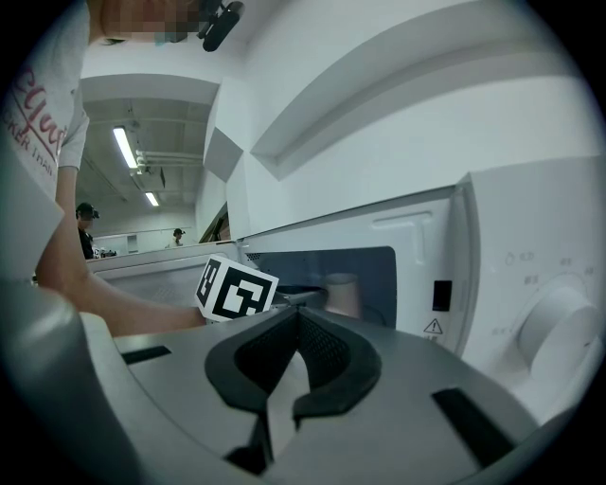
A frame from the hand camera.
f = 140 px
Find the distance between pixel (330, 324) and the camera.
8.0 centimetres from the camera.
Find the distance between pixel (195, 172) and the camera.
312.3 centimetres from the camera.
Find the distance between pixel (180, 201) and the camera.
432.9 centimetres from the camera.
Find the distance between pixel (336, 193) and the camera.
49.7 centimetres from the camera.
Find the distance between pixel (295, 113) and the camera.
44.6 centimetres from the camera.
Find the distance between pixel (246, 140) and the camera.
64.2 centimetres from the camera.
